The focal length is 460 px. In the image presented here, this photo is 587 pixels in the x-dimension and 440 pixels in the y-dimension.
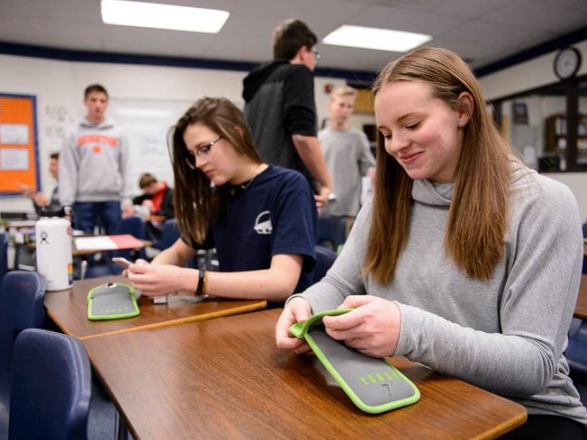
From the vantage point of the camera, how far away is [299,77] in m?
2.22

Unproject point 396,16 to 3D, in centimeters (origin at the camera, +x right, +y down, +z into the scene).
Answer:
(104, -206, 467)

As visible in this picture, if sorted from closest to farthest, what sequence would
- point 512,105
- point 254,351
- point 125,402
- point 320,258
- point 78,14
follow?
point 125,402 → point 254,351 → point 320,258 → point 78,14 → point 512,105

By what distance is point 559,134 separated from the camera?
233 inches

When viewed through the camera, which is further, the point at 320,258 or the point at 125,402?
the point at 320,258

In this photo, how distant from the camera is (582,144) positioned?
18.3 feet

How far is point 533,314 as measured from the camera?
81 centimetres

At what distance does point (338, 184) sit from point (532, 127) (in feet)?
13.6

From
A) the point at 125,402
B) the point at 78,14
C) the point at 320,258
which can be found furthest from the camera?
the point at 78,14

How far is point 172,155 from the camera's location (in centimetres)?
159

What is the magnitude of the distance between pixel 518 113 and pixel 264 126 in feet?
17.9

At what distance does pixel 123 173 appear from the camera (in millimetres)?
3987

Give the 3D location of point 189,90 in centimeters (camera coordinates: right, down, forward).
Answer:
(-138, -173, 606)

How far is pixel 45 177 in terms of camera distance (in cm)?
552

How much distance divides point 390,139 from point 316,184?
1.50 m

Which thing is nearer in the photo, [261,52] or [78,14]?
[78,14]

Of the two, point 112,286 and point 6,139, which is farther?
point 6,139

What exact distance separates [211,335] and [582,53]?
5915mm

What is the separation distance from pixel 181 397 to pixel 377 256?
0.56 metres

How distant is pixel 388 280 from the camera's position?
1.06 m

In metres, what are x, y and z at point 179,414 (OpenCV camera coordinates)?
(-0.16, 0.28, 0.65)

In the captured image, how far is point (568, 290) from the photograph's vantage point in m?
0.83

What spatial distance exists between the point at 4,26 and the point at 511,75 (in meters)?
6.12
